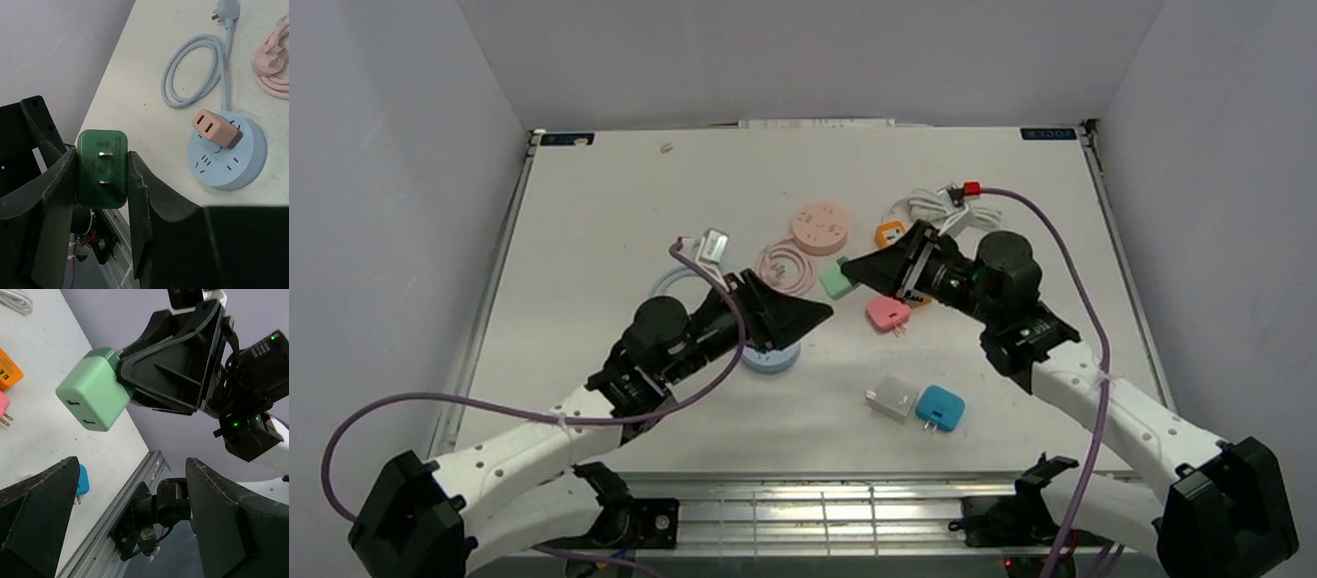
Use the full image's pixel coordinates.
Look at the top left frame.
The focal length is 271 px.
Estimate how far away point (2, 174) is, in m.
0.249
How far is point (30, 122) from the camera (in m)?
0.257
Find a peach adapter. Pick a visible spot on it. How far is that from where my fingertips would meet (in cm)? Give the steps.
Where the fingertips would meet: pixel (102, 157), depth ≈ 14.9 cm
Peach adapter: pixel (214, 128), depth ≈ 30.5 cm
Forward = object depth − fingertip depth = 30.5 − 14.9 = 15.6 cm
Right of the fingertips ≈ 11.9 cm
Down from the fingertips ≈ -1.6 cm
Distance = √(forward² + right² + down²) = √(15.6² + 11.9² + (-1.6)²) = 19.7 cm
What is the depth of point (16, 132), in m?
0.259
